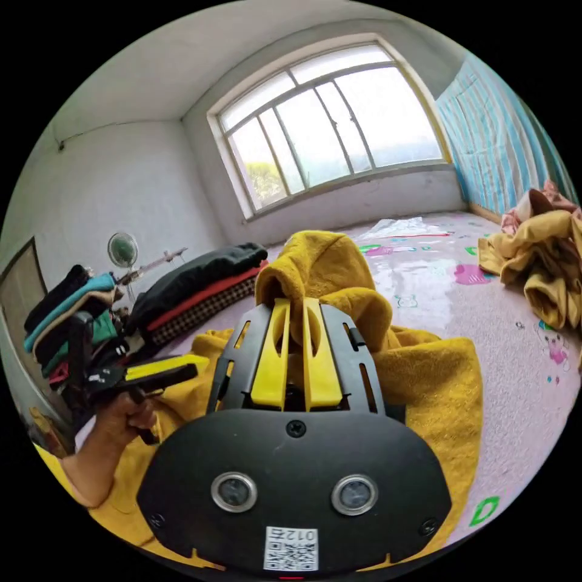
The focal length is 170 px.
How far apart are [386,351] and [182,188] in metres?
2.670

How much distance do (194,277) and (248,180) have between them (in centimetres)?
204.5

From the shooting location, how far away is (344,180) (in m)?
1.376

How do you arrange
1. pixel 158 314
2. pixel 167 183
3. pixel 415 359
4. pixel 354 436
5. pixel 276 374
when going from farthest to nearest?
pixel 167 183
pixel 158 314
pixel 415 359
pixel 276 374
pixel 354 436

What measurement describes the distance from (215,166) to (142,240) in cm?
136.6

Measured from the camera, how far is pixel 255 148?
1649 millimetres

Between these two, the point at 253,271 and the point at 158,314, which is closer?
the point at 158,314

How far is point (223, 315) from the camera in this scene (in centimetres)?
56.9

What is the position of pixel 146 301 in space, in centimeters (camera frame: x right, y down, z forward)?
(-48.9, 1.7, 45.4)

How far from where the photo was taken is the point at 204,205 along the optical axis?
6.692ft

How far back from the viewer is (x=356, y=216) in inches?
58.05

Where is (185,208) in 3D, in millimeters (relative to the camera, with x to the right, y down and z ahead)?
(-1379, -1144, 1801)

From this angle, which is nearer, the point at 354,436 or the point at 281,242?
the point at 354,436

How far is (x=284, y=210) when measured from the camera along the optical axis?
1761 millimetres

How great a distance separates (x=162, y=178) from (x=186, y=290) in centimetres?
216.6

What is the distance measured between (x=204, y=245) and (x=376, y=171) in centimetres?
218.5

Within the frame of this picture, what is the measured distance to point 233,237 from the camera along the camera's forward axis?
7.450 ft

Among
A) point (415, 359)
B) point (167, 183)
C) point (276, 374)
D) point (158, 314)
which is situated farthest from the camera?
point (167, 183)

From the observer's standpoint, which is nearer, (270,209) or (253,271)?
(253,271)

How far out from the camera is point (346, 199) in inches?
56.47

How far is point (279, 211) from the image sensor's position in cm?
179.4

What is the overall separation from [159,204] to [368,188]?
2.310m

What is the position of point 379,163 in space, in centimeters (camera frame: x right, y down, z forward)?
(87.3, -130.2, 123.7)
